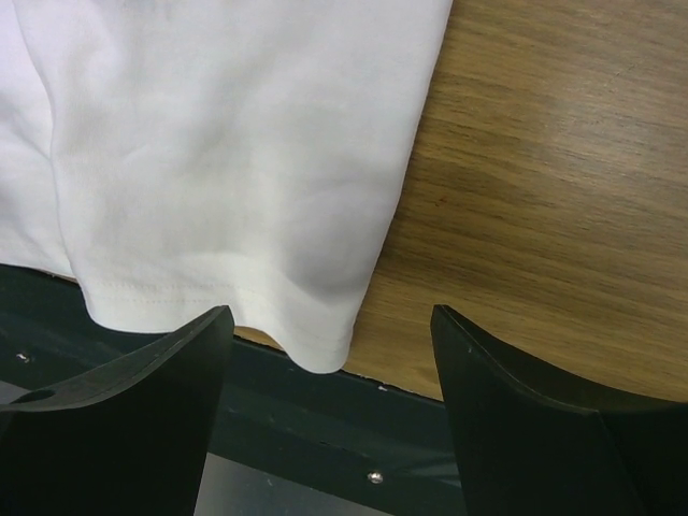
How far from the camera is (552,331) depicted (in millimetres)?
165

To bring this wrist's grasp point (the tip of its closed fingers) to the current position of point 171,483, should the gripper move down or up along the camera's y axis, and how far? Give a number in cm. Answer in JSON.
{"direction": "down", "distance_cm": 3.4}

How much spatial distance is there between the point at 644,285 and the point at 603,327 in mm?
22

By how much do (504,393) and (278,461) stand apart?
23.2cm

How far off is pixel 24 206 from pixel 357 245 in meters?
0.154

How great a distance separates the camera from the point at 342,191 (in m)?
0.152

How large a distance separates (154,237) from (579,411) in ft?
0.514

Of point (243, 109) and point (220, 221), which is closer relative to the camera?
point (243, 109)

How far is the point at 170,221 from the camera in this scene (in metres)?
0.167

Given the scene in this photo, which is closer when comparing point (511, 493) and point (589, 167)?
point (511, 493)

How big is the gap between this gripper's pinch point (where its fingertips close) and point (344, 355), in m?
0.042

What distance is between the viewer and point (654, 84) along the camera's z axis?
0.364ft

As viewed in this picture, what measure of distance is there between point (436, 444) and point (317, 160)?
164 mm

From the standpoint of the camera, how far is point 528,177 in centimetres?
13.3

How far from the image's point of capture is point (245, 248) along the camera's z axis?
17.2cm

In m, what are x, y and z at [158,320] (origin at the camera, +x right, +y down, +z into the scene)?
(-0.079, 0.025, 0.177)

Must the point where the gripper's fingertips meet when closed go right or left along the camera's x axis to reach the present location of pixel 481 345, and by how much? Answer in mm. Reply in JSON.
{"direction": "right", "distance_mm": 39}

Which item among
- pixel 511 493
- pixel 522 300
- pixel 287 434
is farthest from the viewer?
pixel 287 434

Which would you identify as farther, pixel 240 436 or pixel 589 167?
pixel 240 436

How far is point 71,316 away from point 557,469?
0.859 ft

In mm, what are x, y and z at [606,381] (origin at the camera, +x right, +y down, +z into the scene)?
(107, 50, 172)

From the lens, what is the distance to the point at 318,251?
0.547 feet

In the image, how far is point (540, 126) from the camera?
124 mm

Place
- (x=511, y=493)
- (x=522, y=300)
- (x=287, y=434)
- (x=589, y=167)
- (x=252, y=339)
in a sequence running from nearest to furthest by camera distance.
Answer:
(x=511, y=493) → (x=589, y=167) → (x=522, y=300) → (x=252, y=339) → (x=287, y=434)

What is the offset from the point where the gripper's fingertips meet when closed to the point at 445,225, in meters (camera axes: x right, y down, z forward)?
(0.041, -0.032, 0.001)

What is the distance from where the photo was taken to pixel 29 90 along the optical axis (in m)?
0.152

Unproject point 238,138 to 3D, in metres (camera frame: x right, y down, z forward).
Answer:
(-0.038, -0.043, 0.147)
